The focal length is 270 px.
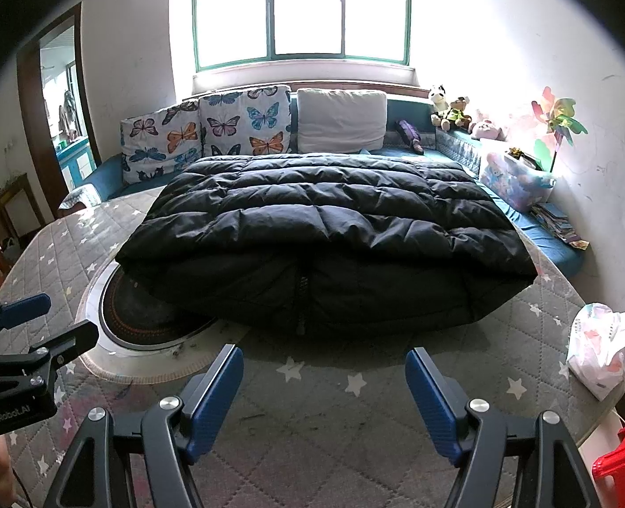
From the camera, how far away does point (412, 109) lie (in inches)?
77.48

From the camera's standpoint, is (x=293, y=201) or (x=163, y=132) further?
(x=163, y=132)

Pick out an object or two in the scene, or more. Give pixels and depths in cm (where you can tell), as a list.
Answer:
- white plastic bag (600, 350)
- black quilted puffer coat (321, 231): 23.5 cm

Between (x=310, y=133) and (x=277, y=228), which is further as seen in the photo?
(x=310, y=133)

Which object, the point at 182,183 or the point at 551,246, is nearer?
the point at 182,183

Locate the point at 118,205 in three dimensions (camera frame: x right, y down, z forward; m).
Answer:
(-0.509, -0.136, 0.566)

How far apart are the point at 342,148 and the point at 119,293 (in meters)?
1.82

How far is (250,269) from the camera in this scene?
0.23 metres

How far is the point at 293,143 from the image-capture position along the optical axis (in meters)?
1.86

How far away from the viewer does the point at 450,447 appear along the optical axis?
58 millimetres

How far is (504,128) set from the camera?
1.50m

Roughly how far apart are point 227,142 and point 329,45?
1739 millimetres

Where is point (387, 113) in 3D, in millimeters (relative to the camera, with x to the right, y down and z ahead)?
(573, -1121, 1864)

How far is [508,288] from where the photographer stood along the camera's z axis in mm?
216

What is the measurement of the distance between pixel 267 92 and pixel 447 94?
170.9cm

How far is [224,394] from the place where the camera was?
0.321 ft

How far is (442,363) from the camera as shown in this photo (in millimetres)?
223

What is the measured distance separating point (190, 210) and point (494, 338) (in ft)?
1.20
